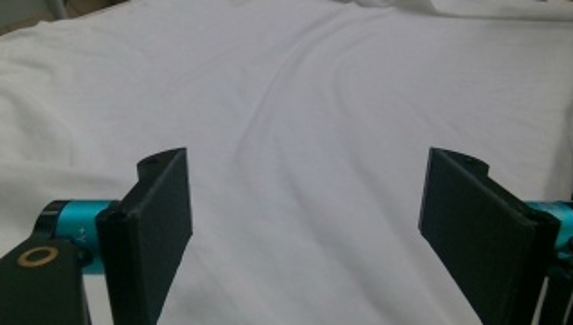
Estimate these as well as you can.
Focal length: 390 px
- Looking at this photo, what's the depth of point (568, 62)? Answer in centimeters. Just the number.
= 36.8
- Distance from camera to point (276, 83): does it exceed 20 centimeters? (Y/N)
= Y
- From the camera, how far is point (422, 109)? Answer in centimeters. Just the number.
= 30.0
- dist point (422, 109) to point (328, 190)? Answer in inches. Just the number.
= 4.8
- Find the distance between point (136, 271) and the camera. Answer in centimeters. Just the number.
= 7.3
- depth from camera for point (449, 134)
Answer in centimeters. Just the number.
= 27.4
